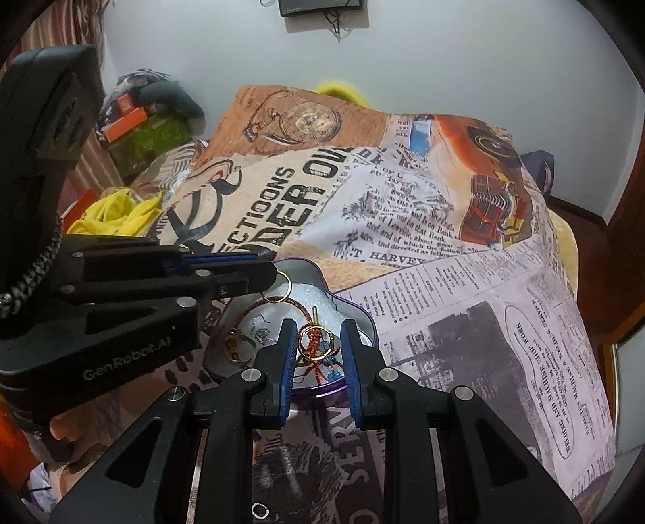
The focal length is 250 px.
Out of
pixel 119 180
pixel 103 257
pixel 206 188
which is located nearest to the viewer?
pixel 103 257

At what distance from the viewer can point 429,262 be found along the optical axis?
0.637 feet

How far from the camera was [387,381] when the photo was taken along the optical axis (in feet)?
0.24

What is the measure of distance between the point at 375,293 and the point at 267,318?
81mm

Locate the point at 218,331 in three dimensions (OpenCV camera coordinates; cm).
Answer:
(-6.1, 4.2, 14.8)

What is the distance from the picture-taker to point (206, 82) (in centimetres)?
112.8

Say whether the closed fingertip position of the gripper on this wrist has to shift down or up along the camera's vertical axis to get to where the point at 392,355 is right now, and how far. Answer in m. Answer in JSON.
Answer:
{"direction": "down", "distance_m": 0.020}

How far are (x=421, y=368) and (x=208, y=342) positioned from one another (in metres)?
0.13

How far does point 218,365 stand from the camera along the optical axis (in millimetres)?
130

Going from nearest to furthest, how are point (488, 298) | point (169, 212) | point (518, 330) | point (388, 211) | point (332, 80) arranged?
point (518, 330)
point (488, 298)
point (388, 211)
point (169, 212)
point (332, 80)

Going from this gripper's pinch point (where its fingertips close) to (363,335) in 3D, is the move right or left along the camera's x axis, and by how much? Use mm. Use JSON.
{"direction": "right", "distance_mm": 25}

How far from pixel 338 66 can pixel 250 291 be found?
1.31m

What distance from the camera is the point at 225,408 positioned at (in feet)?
0.20

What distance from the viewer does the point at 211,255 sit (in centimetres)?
12.9

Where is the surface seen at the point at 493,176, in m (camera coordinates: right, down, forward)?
(0.329, -0.166, 0.349)

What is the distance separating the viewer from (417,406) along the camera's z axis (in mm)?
60

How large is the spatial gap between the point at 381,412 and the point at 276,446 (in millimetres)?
88

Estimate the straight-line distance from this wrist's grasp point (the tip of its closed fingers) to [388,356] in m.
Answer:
0.05

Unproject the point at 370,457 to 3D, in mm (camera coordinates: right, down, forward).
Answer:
(30, 102, 102)

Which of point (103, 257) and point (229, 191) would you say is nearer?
point (103, 257)

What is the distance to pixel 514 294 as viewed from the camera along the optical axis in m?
0.15

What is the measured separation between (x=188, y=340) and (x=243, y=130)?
53.7 centimetres

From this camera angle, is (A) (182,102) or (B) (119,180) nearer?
(A) (182,102)

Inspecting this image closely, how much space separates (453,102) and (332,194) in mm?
1203

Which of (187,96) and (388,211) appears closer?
(388,211)

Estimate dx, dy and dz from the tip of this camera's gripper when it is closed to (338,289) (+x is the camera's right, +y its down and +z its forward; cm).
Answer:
(1.8, -1.9, 6.2)

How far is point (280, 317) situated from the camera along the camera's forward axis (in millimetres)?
156
